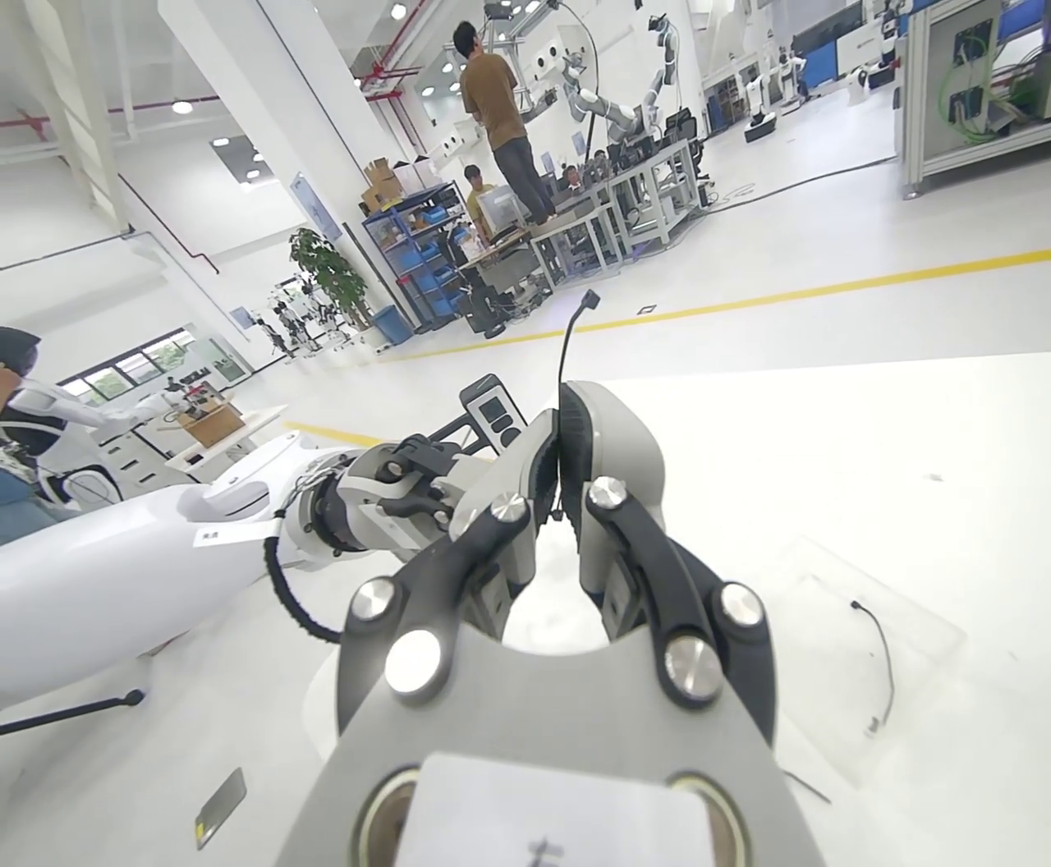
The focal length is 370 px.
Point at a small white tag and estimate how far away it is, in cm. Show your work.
Location: (476, 811)
Edge pixels: (410, 810), (705, 810)
Size in pixels = 705 - 410 = 295 px
True size ~ 3.6 cm
Depth = focal length * true size / size in pixels = 370 * 3.6 / 295 = 4.5 cm
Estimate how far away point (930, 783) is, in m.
0.186
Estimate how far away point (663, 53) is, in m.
3.930
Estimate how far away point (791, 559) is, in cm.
30.1
